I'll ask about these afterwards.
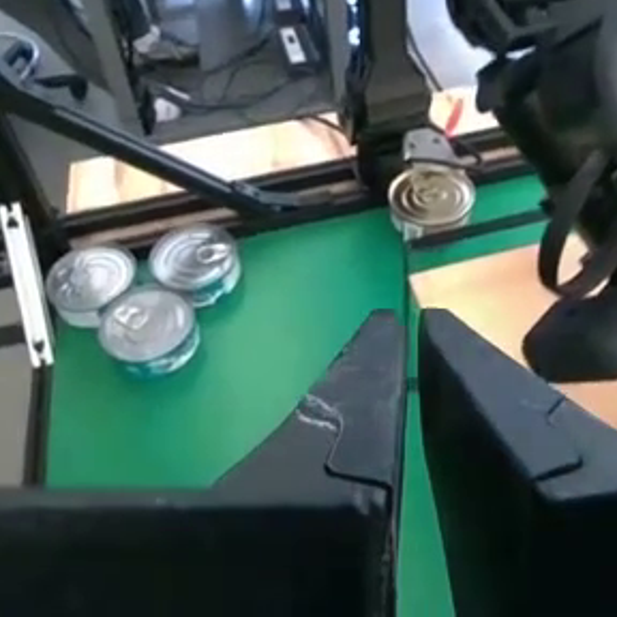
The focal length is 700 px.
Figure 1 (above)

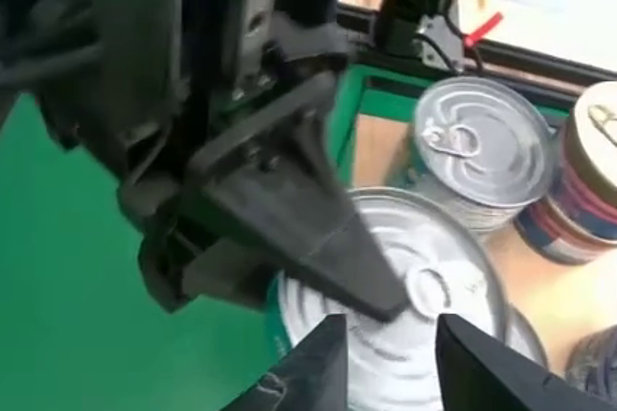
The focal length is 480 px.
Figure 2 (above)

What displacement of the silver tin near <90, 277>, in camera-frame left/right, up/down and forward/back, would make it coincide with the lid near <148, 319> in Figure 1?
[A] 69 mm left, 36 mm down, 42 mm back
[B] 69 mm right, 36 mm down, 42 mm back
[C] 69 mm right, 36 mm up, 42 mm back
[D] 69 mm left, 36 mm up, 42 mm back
[B] 69 mm right, 36 mm down, 42 mm back
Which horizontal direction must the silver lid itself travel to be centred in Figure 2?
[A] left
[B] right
[A] left
